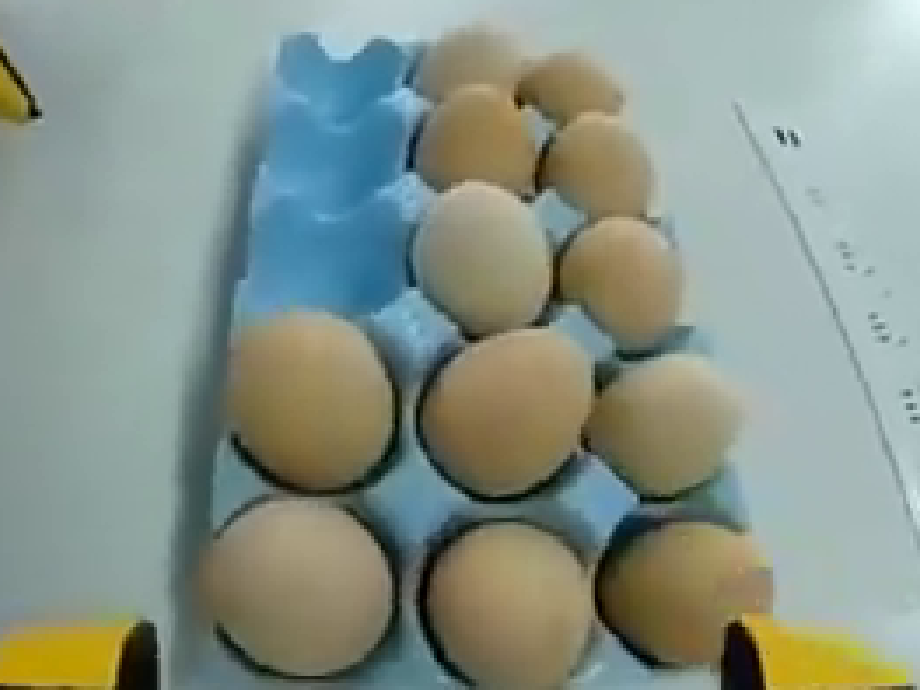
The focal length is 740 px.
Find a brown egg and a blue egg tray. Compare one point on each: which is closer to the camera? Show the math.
Brown egg: pixel (505, 404), depth ≈ 18.5 cm
Blue egg tray: pixel (341, 201), depth ≈ 24.1 cm
Compare the depths: 18.5 < 24.1
Closer: brown egg
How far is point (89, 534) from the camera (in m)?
0.184
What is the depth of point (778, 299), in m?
0.298
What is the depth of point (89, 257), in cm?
23.7
